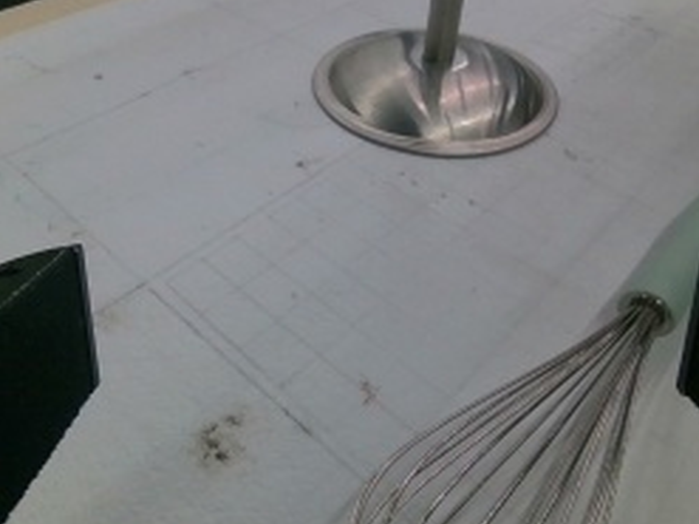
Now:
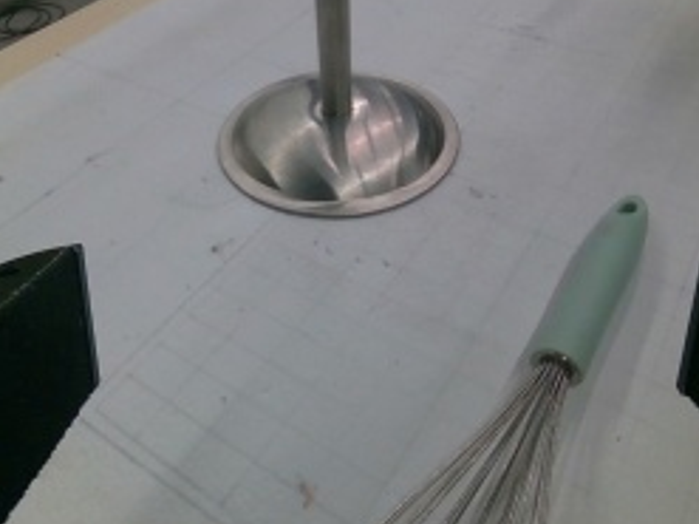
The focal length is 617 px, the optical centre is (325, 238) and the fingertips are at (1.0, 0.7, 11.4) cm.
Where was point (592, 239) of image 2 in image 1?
[692, 210]
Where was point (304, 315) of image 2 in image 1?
[384, 235]
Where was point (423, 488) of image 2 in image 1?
[487, 405]
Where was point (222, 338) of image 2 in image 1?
[299, 242]
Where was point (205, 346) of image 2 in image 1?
[281, 247]
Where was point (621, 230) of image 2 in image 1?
out of view
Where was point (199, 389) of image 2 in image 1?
[271, 282]
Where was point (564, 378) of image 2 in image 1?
[654, 324]
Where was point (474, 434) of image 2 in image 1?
[547, 364]
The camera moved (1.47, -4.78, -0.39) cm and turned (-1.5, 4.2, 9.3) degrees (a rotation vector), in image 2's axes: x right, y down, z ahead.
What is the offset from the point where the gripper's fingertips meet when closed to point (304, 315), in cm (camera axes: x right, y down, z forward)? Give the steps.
Same point in image 1: (384, 235)
Lens distortion: small
Without the rotation = (384, 235) rotated by (1.5, -4.2, -9.3) degrees = (336, 213)
Shift in y = 213 - 315 = -102 px
Pixels from centre = 213 - 238 = -25 px
Depth = (focal length × move down - pixels from centre × move ahead) / shift = (617 × (-4.78) - (-25) × (-0.39)) / (-102) = (-2949.26 - 9.75) / (-102) = -2959.01 / (-102) = 29.0 cm
Right of the camera = (x - centre x) × depth / focal length = (304 - 325) × 29.0 / 617 = -1.0 cm
Down from the camera = (y - centre y) × depth / focal length = (315 - 238) × 29.0 / 617 = 3.6 cm
From the fingertips = (right, down, depth) - fingertips = (-1.0, 3.6, 29.0) - (1.0, 0.7, 11.4) = (-2.0, 2.9, 17.6) cm
Between the fingers? no
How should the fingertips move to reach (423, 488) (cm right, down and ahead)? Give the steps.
Same point in image 1: (487, 405)
Lens distortion: small
Without the rotation = (487, 405) rotated by (1.5, -4.2, -9.3) degrees = (462, 361)
Shift in y = 361 - 488 = -127 px
Pixels from centre = 361 - 238 = 123 px
Depth = (focal length × move down - pixels from centre × move ahead) / shift = (617 × (-4.78) - 123 × (-0.39)) / (-127) = (-2949.26 - (-47.97)) / (-127) = -2901.29 / (-127) = 22.8 cm
Right of the camera = (x - centre x) × depth / focal length = (423 - 325) × 22.8 / 617 = 3.6 cm
Down from the camera = (y - centre y) × depth / focal length = (488 - 238) × 22.8 / 617 = 9.2 cm
From the fingertips = (right, down, depth) - fingertips = (3.6, 9.2, 22.8) - (1.0, 0.7, 11.4) = (2.6, 8.5, 11.4) cm
Between the fingers? no
